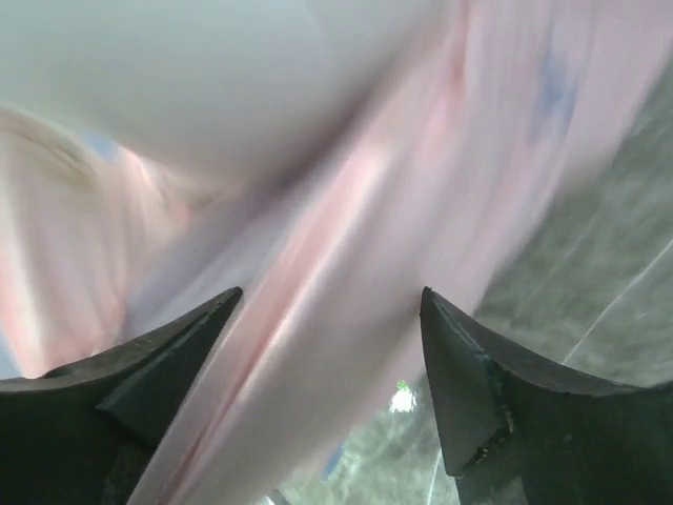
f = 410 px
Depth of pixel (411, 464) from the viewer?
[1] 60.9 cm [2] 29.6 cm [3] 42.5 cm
[2]

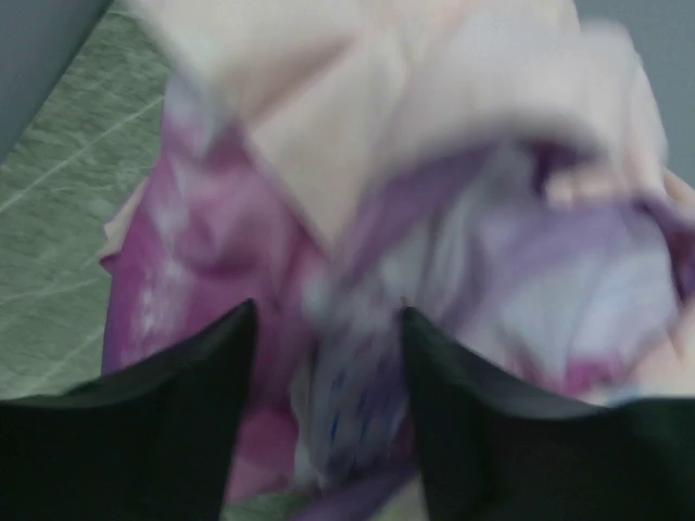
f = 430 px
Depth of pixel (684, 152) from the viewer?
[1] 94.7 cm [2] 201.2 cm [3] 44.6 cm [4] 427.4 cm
[3]

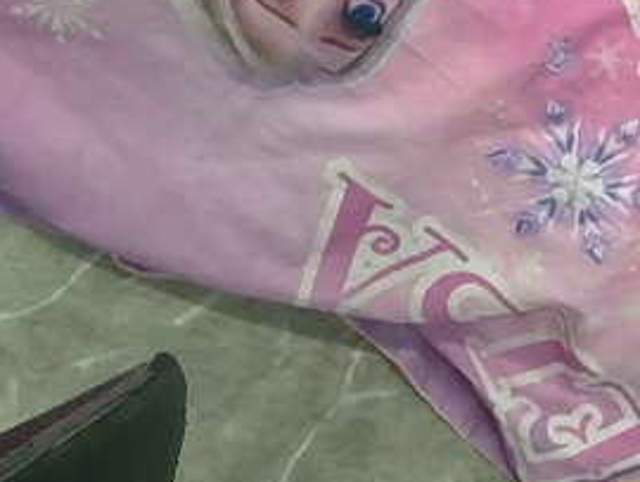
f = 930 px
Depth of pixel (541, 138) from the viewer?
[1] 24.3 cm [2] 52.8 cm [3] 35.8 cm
[3]

